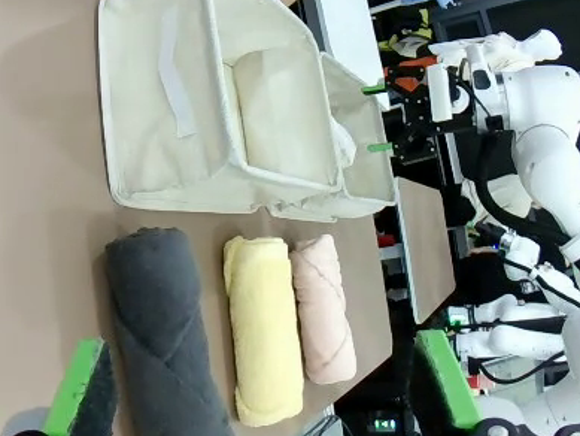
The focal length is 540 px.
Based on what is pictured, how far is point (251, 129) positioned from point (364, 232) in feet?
1.747

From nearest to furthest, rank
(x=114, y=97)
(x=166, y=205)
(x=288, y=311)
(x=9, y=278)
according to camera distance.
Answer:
1. (x=9, y=278)
2. (x=114, y=97)
3. (x=166, y=205)
4. (x=288, y=311)

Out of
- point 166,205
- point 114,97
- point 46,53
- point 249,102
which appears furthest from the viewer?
point 249,102

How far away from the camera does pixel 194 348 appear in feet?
1.442

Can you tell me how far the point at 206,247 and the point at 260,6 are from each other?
0.918 ft

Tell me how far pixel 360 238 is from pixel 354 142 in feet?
0.787

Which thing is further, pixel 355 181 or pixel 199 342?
pixel 355 181

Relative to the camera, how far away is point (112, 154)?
0.474m

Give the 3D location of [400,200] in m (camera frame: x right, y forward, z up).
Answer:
(0.443, 2.140, 0.067)

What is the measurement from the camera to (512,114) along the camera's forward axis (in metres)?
0.722

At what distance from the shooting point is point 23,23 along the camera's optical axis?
1.304 feet

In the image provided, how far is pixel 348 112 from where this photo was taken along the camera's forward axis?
981mm

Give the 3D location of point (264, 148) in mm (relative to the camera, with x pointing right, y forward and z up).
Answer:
(-33, 702, 90)

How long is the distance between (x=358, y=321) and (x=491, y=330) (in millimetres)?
1257

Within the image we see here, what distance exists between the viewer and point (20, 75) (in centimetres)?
39.1

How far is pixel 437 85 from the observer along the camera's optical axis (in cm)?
71.1

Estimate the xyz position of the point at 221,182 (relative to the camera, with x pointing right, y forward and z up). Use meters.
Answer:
(-0.061, 0.480, 0.031)

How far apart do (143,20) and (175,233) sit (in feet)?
0.680

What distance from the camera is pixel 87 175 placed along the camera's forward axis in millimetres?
448

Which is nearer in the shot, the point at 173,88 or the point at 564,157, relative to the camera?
the point at 173,88

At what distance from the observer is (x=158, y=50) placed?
47.0cm

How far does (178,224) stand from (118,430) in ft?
0.738

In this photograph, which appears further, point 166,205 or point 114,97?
point 166,205
